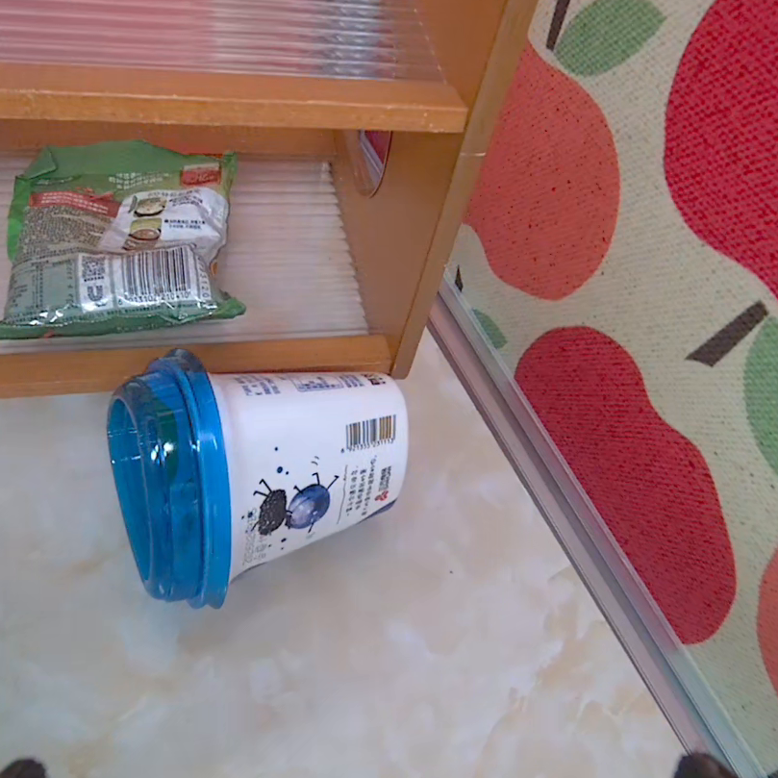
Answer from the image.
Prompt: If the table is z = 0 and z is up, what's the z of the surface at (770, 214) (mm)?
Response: 133 mm.

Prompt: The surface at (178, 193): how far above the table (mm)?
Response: 40 mm.

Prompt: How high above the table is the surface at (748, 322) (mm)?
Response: 94 mm.

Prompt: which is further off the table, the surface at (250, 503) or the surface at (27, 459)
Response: The surface at (250, 503).

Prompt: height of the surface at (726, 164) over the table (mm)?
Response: 135 mm.

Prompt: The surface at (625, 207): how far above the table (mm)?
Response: 87 mm.

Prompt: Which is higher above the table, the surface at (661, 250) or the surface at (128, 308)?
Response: The surface at (661, 250).

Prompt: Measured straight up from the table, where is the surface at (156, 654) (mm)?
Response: 0 mm.

